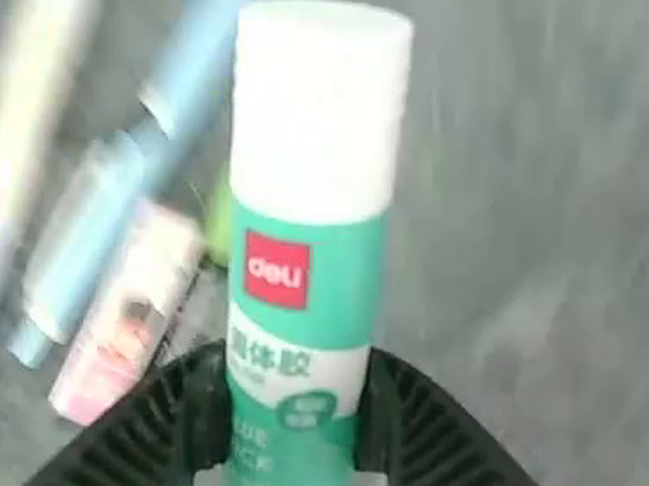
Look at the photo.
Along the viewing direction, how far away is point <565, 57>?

Somewhere near 232mm.

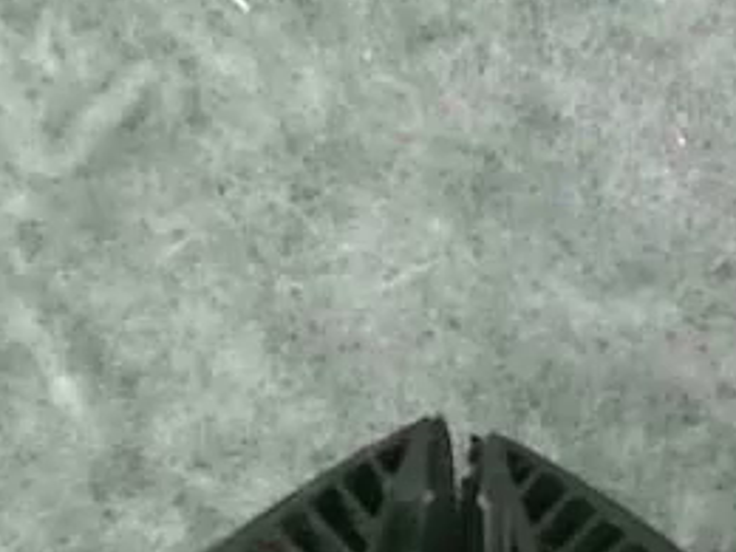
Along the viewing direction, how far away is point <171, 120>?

Somewhere near 145mm.

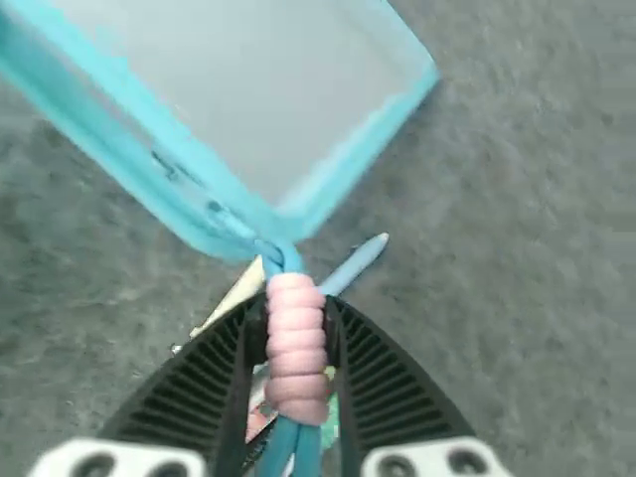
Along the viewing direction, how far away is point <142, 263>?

Somewhere near 244mm.

